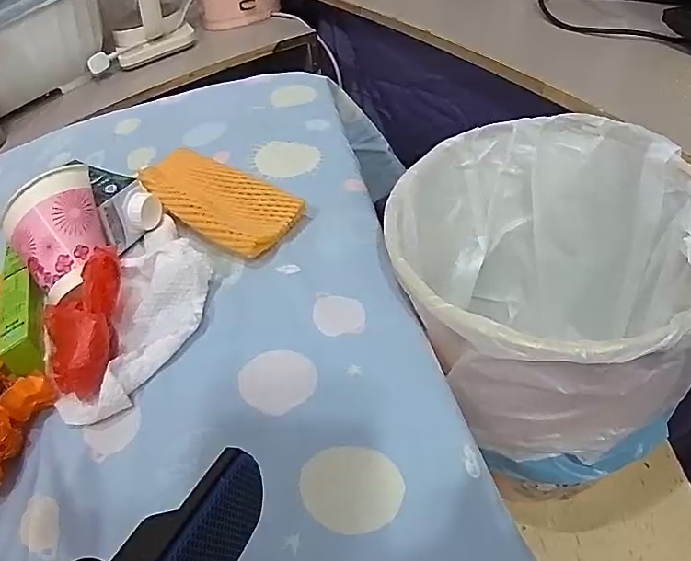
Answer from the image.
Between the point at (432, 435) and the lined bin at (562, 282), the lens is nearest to the point at (432, 435).
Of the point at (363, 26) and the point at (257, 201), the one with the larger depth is the point at (363, 26).
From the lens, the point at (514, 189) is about 18.8 inches away.
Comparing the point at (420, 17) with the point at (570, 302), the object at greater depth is the point at (420, 17).
